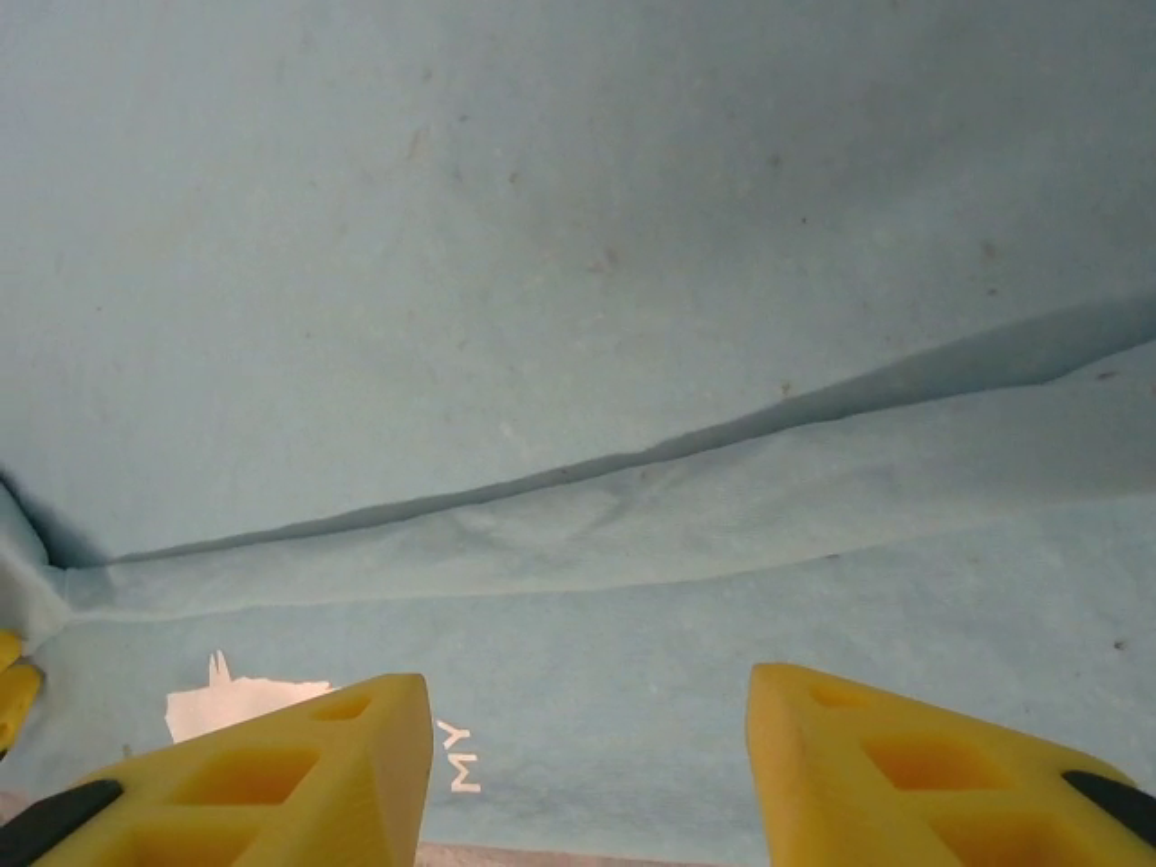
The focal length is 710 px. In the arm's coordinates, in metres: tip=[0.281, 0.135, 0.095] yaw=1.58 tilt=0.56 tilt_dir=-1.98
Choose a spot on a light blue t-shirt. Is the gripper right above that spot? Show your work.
Light blue t-shirt: pixel (578, 271)
Spot straight below the gripper: (759, 516)
Error right in the image ~ -0.045 m
Error up in the image ~ 0.055 m
Image right, in the arm's axes = (cos(yaw), sin(yaw)) = (cos(1.58), sin(1.58)) = (-0.009, 1.000)
Image up, in the arm's axes = (-sin(yaw), cos(yaw)) = (-1.000, -0.009)
Move = error right * image right + error up * image up = -0.045 * (-0.009, 1.000) + 0.055 * (-1.000, -0.009) = (-0.055, -0.045) m
Goal = tip + move = (0.281, 0.135) + (-0.055, -0.045) = (0.226, 0.090) m
Distance to move = sqrt((-0.055)**2 + (-0.045)**2) = 0.071 m
Lined up (within 0.02 m)? 0.071 >= 0.02, so no
